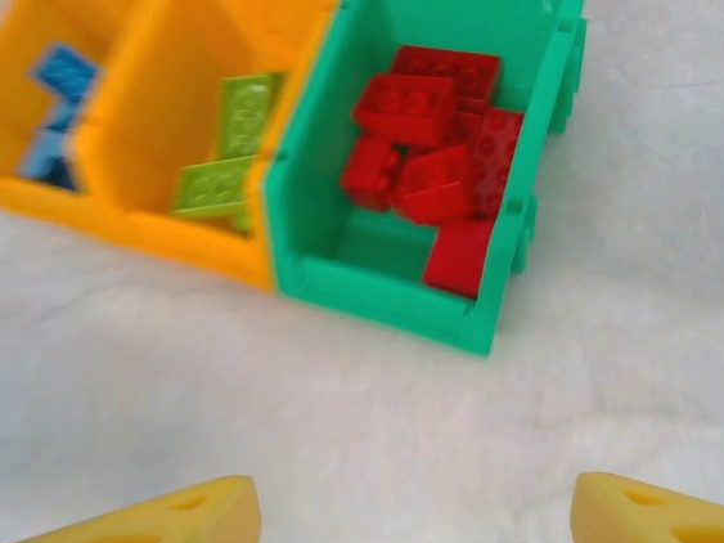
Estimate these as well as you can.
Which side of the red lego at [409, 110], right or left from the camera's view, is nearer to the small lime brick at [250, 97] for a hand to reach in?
left
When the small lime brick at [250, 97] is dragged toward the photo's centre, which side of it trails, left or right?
left
